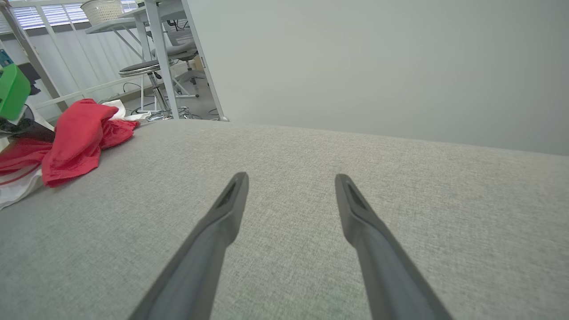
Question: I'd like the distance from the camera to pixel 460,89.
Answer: Approx. 38.1 cm

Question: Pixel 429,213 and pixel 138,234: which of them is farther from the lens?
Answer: Pixel 138,234

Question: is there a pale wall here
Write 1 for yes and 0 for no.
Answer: 1

